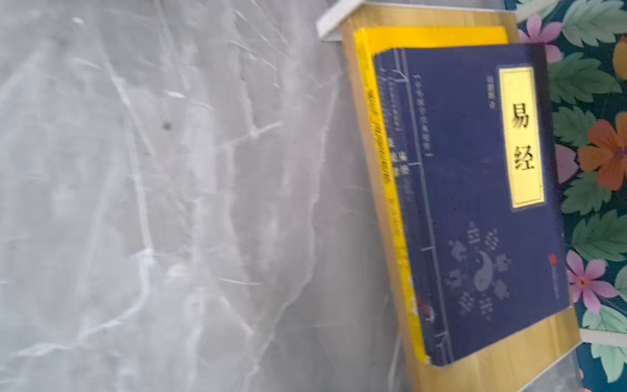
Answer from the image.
Q1. i need the depth for the navy book at pixel (475, 204)
Answer in centimetres. A rough figure will do.
A1. 29

Q2. As seen in the photo, which lies farther from the camera: the point at (109, 74) or the point at (353, 178)?
A2. point at (353, 178)

Q3. Determine whether the point at (28, 303) is positioned farther from the camera than the point at (626, 128). (yes/no)
A3. no

Q4. What's the camera's distance to the point at (241, 353)? Answer in centimetres. A rough figure will do.
A4. 27

Q5. Has the point at (491, 145) got more than 10 cm of space between it and the camera? (yes/no)
A5. yes

Q6. Work out how far the point at (361, 351) is from the camera's viewpoint. Answer in centimetres. A rough figure will do.
A6. 31

